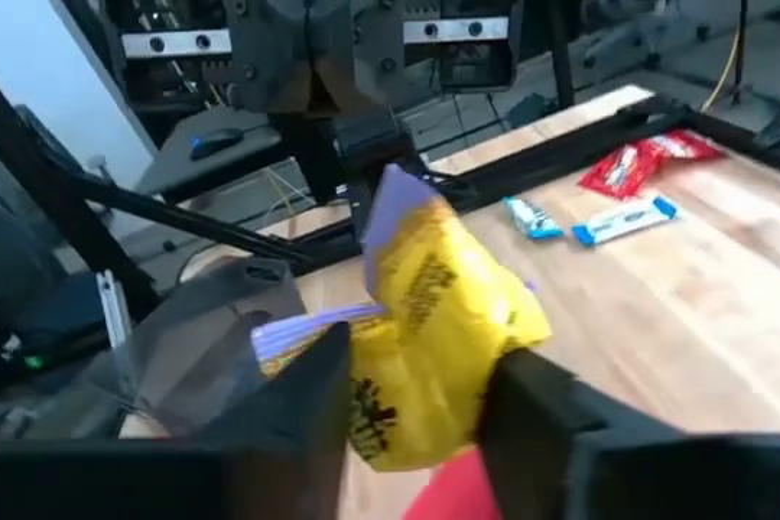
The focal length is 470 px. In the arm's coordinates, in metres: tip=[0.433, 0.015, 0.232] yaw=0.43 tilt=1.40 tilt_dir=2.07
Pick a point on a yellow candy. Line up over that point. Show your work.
Yellow candy: pixel (439, 325)
Spot straight below the gripper: (413, 339)
Error right in the image ≈ 0.009 m
Error up in the image ≈ -0.015 m (as if seen from straight overhead; perspective puts the point's pixel above the landing spot)
Image right, in the arm's axes = (cos(yaw), sin(yaw)) = (cos(0.43), sin(0.43)) = (0.909, 0.417)
Image up, in the arm's axes = (-sin(yaw), cos(yaw)) = (-0.417, 0.909)
Move = error right × image right + error up × image up = 0.009 × (0.909, 0.417) + (-0.015) × (-0.417, 0.909) = (0.014, -0.010) m
Goal = tip + move = (0.433, 0.015) + (0.014, -0.010) = (0.447, 0.005) m
Length of the move = √(0.014² + (-0.010)²) = 0.017 m
Lined up already (within 0.02 m)? 0.017 < 0.02, so yes
